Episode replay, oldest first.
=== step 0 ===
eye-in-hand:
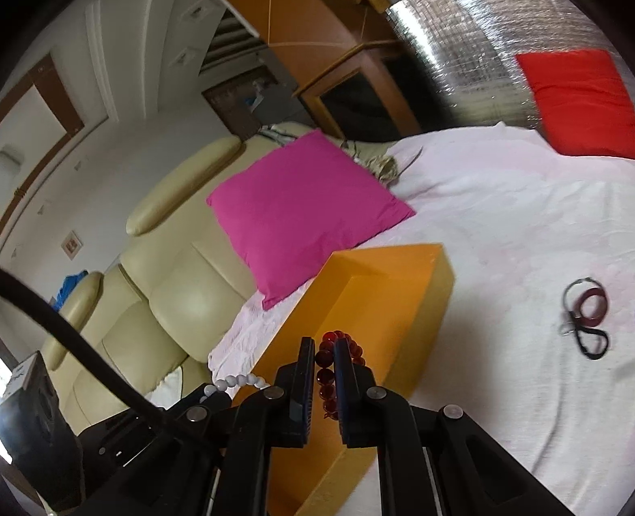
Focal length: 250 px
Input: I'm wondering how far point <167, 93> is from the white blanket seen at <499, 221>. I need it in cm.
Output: around 462.9 cm
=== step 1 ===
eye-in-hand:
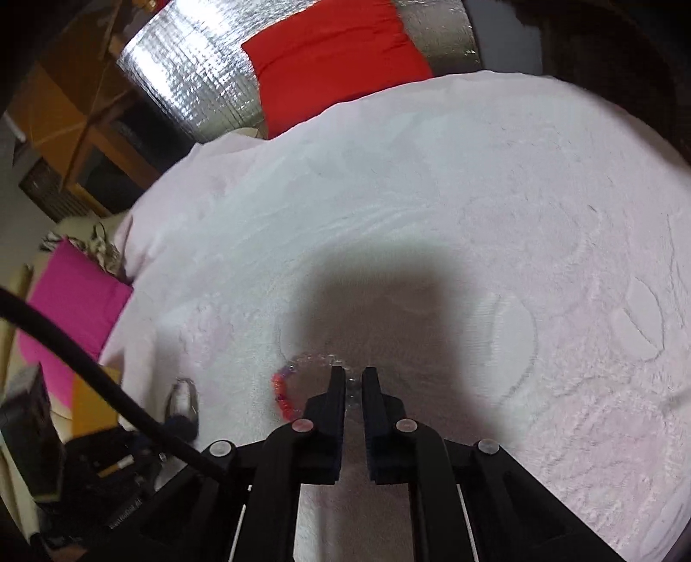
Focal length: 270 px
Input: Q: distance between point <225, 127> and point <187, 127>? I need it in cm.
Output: around 16.1 cm
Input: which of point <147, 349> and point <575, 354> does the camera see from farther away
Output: point <147, 349>
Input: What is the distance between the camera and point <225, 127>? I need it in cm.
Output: around 69.6 cm
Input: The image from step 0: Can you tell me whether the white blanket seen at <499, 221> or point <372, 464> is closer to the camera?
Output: point <372, 464>
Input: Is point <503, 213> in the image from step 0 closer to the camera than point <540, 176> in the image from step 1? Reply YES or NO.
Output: NO
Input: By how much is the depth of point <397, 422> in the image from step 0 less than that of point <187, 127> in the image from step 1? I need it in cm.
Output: 60.5 cm
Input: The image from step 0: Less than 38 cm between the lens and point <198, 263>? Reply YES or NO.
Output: NO
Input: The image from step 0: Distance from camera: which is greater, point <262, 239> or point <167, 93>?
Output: point <167, 93>
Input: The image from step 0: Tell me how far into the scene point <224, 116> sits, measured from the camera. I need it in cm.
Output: around 382.4 cm
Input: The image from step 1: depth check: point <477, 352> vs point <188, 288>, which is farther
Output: point <188, 288>
